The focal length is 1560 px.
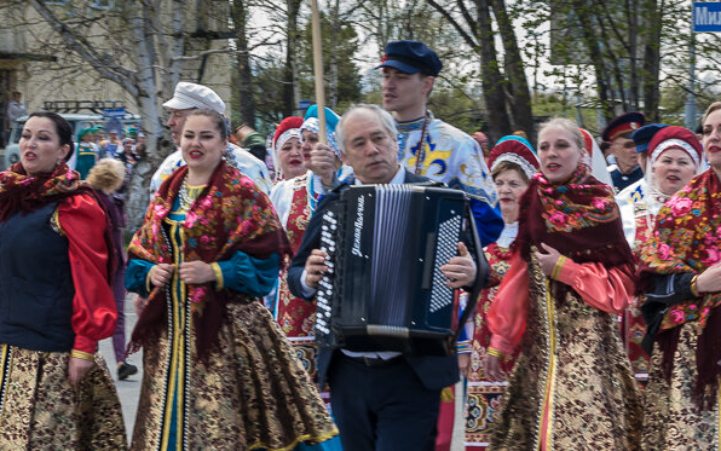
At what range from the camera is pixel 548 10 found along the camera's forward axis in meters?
19.7

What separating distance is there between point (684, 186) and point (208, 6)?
16921mm

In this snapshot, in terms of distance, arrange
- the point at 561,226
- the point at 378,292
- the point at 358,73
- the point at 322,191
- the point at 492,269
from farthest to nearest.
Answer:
the point at 358,73 → the point at 322,191 → the point at 492,269 → the point at 561,226 → the point at 378,292

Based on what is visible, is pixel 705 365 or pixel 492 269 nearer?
pixel 705 365

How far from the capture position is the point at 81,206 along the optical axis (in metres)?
6.95

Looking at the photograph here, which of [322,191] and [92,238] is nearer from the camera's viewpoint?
[92,238]

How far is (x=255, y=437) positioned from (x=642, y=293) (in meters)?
1.82

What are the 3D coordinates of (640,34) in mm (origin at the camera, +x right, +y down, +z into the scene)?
(3433, -2343, 19148)

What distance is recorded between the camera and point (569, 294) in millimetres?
6499

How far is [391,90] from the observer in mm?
7367

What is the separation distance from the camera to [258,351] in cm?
685

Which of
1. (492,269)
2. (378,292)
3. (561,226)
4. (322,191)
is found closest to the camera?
(378,292)

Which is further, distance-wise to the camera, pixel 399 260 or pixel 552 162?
pixel 552 162

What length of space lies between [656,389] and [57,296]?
103 inches

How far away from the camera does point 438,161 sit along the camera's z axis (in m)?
7.45

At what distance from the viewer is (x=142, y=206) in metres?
21.7

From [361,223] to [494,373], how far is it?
4.01ft

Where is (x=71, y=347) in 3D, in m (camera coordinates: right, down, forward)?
(-1.26, 0.54, 6.85)

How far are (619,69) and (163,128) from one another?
19.4ft

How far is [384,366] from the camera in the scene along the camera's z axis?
18.2ft

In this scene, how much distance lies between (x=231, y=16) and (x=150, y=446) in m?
18.5

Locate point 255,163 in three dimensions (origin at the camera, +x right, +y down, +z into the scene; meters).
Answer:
(-0.63, -0.37, 9.41)

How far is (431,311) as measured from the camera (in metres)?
5.46
